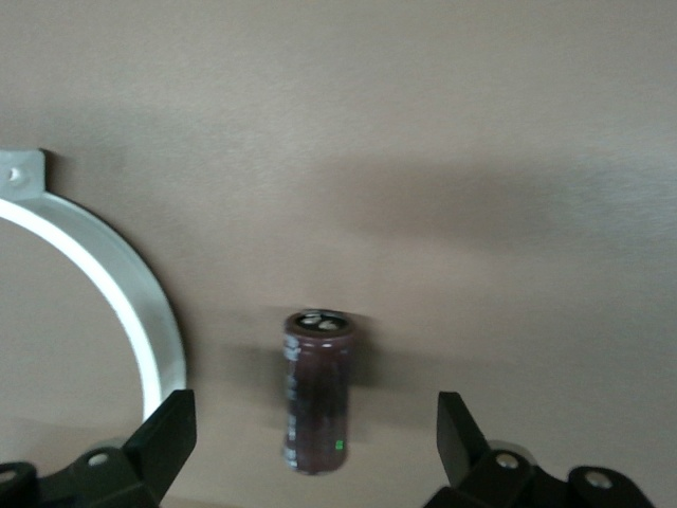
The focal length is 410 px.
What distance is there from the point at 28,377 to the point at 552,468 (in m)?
0.26

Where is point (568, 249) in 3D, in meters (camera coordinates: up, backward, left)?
(0.004, -0.161, -0.089)

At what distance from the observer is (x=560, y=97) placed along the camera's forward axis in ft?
0.49

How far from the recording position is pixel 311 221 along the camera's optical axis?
0.17 metres

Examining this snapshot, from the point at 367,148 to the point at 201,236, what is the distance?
8.0cm

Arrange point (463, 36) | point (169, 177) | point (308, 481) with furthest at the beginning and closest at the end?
point (308, 481), point (169, 177), point (463, 36)

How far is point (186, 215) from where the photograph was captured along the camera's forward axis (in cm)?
17.7

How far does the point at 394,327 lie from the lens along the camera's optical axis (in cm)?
17.7

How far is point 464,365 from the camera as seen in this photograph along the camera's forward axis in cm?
17.6

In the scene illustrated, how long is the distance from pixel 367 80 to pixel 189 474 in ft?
0.67

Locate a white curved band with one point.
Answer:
[127, 296]

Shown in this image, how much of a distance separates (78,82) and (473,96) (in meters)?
0.16

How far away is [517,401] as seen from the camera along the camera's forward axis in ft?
0.58

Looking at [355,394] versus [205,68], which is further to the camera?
[355,394]

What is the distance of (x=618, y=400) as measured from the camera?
0.17m

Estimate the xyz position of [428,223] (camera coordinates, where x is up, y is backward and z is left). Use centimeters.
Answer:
(1.4, -16.5, -3.5)

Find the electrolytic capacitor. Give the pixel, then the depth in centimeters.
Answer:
(315, 393), 16.0 centimeters

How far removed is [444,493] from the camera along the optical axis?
0.280 ft

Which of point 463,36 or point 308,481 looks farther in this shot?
point 308,481
